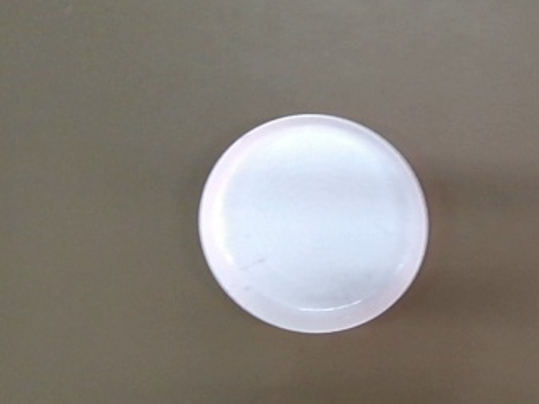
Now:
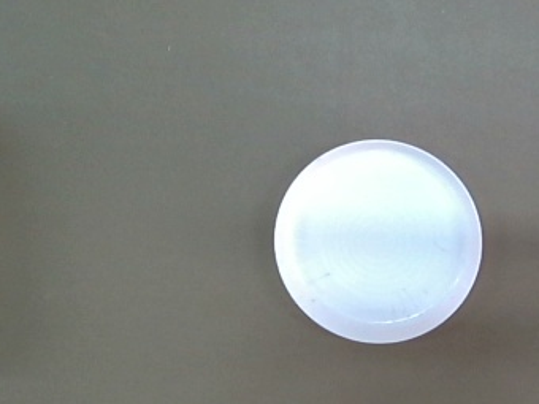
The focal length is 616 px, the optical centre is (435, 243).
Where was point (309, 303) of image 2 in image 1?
[243, 291]
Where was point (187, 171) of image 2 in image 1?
[99, 150]
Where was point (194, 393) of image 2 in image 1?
[121, 389]
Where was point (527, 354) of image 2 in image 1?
[476, 338]
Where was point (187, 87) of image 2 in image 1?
[93, 55]
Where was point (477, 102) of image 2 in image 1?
[420, 71]
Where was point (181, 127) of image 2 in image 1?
[89, 100]
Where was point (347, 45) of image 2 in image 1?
[274, 7]
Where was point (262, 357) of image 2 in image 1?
[194, 348]
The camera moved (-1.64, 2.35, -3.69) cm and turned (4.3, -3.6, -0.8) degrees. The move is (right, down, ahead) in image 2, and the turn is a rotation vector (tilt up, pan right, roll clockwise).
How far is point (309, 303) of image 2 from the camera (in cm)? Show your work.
In image 1: (243, 291)
Lens distortion: small
With the camera's turn undone = (243, 291) rotated by (-4.3, 3.6, 0.8) degrees = (282, 334)
Parallax in y = 334 - 303 = 31 px
Pixels from centre = 334 - 243 = 91 px
Depth = (focal length * move down - pixels from centre * move ahead) / parallax = (616 * 2.35 - 91 * (-3.69)) / 31 = (1447.6 - (-335.79)) / 31 = 1783.39 / 31 = 57.5 cm
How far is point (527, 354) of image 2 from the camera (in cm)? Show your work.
In image 1: (476, 338)
Lens distortion: small
With the camera's turn undone = (476, 338) rotated by (-4.3, 3.6, 0.8) degrees = (514, 388)
Parallax in y = 388 - 354 = 34 px
Pixels from centre = 388 - 243 = 145 px
Depth = (focal length * move down - pixels from centre * move ahead) / parallax = (616 * 2.35 - 145 * (-3.69)) / 34 = (1447.6 - (-535.05)) / 34 = 1982.65 / 34 = 58.3 cm
